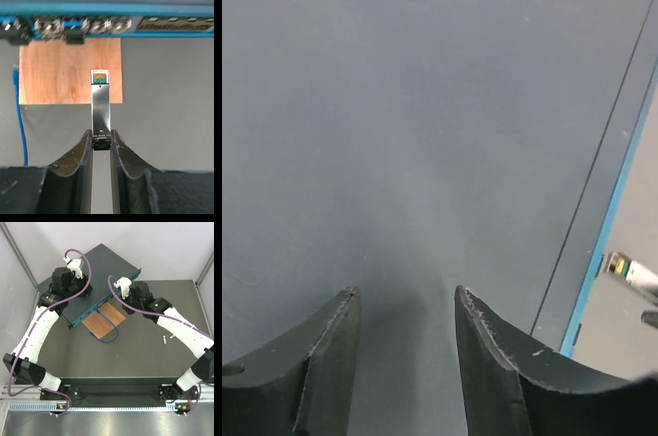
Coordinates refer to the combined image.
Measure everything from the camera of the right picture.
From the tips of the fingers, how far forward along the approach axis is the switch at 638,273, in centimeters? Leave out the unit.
5.6
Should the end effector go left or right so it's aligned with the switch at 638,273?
right
